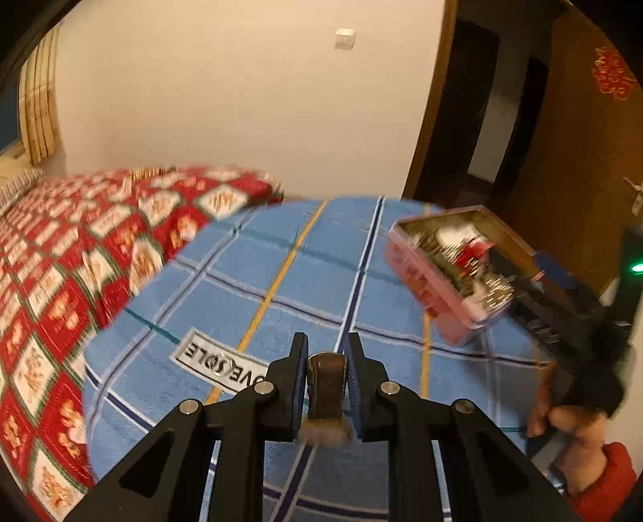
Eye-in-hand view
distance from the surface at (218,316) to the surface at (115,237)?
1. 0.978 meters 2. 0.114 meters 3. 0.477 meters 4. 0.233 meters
4.
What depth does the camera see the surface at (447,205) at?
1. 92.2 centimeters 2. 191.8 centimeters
2.
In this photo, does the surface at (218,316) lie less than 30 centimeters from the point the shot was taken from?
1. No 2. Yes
2.
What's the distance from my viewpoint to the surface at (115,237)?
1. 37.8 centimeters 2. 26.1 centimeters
2.
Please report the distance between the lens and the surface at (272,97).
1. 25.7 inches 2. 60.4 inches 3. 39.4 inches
3.
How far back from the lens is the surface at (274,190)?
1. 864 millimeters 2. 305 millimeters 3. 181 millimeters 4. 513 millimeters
4.
